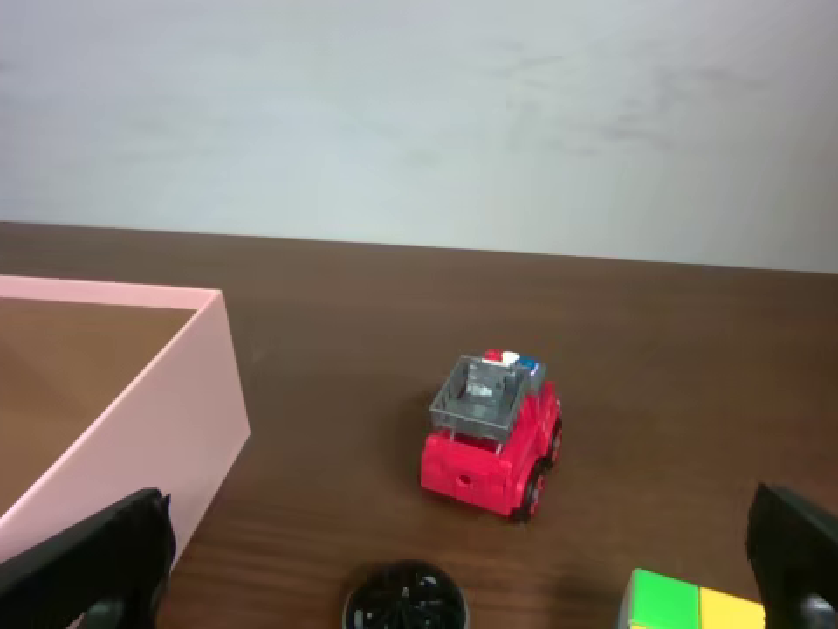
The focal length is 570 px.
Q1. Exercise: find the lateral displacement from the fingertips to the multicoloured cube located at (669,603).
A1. Right 0.082 m.

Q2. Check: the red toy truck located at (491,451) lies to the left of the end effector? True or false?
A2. False.

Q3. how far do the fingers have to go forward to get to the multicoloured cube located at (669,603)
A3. 0.073 m.

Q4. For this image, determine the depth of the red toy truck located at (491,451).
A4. 0.272 m.

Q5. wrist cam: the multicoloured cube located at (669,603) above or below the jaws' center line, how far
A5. Down 0.112 m.

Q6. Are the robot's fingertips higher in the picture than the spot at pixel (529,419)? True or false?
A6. False.

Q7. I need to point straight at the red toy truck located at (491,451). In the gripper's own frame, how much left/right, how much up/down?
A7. Right 0.021 m, then down 0.103 m.

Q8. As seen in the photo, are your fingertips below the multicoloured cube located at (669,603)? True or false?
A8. False.

